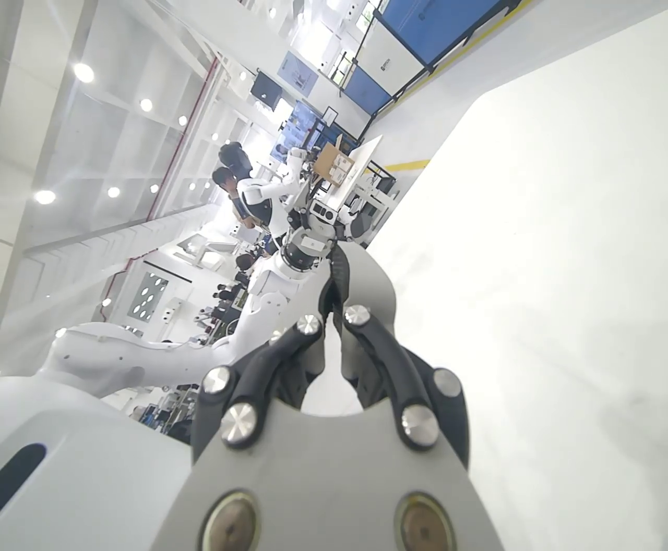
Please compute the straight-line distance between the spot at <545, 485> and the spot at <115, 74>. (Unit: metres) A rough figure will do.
Approximately 4.93 m.
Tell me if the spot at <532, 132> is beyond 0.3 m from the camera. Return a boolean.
True
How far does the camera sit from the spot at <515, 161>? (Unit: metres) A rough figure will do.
The depth is 0.37 m.
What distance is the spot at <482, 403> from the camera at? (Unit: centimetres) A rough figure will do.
Maybe 25 cm.
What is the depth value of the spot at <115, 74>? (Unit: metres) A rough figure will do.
I'd say 2.98 m.
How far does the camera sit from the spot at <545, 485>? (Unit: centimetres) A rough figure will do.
I'd estimate 18 cm.
